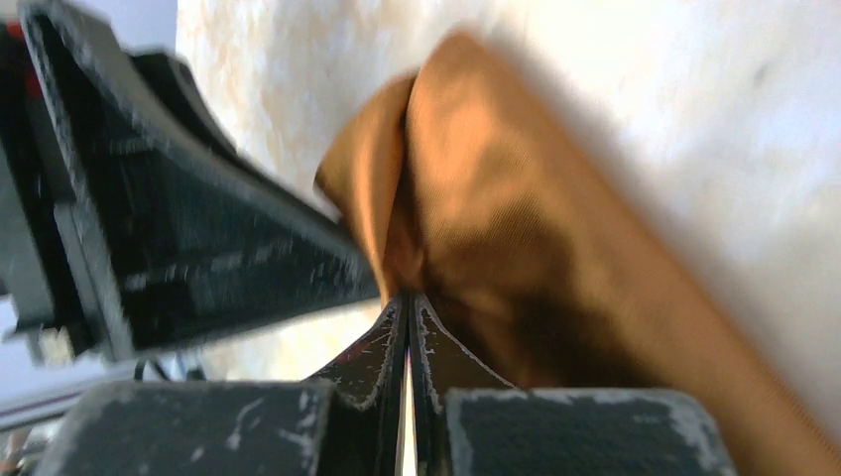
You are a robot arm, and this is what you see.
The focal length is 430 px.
- Relative to the gripper, how far over to the left or right is the cloth @ 486,217?
A) 1 inch left
B) 1 inch right
- B)
